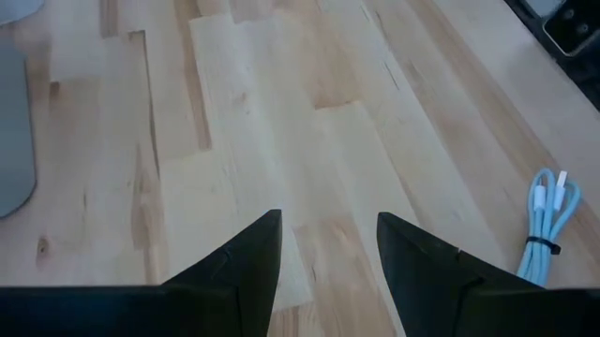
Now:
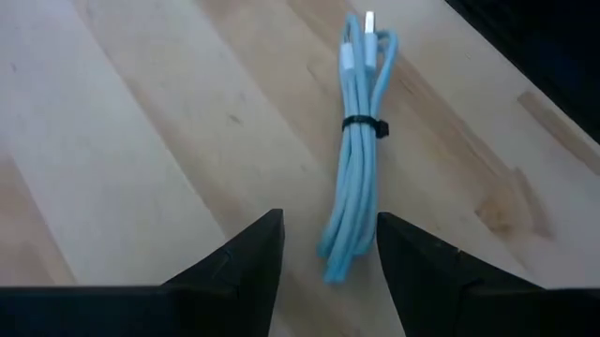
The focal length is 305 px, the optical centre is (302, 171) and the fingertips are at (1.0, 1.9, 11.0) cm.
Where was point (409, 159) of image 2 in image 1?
[574, 275]
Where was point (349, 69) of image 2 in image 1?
[539, 206]
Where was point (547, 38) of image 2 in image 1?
out of view
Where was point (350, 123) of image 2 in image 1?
[533, 240]
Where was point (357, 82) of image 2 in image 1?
[544, 217]
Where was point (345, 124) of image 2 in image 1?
[529, 240]
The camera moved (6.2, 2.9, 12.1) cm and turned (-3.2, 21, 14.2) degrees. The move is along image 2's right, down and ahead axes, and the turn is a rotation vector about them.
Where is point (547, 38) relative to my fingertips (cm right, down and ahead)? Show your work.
Same point in image 1: out of view, so can't triangulate
Depth ≈ 18.9 cm
Right of the camera ≈ 15.4 cm
Down from the camera ≈ -8.4 cm
Offset = (right, down, depth) − fingertips = (15.4, -8.4, 18.9) − (1.0, 1.9, 11.0) = (14.4, -10.3, 7.9) cm
If I closed now, would that point be between the fingertips? no
